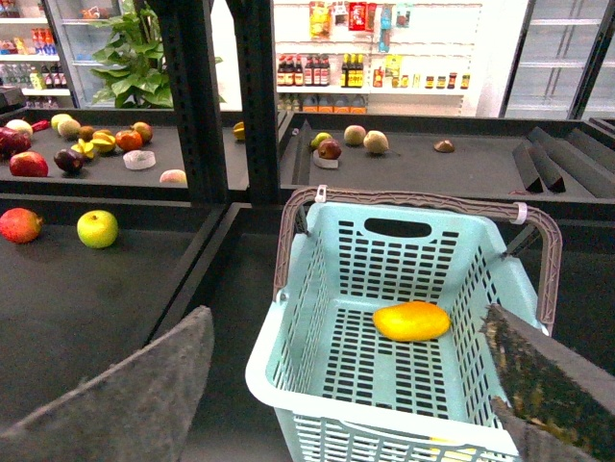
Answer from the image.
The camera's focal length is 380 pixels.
Tip to tip, the mango measures about 121 mm.
In reality, the mango is 63 mm wide.
The mango at (412, 320) and the basket at (264, 370) sit about 320 mm from each other.
In this photo, of the mango and the basket, the more distant one is the mango.
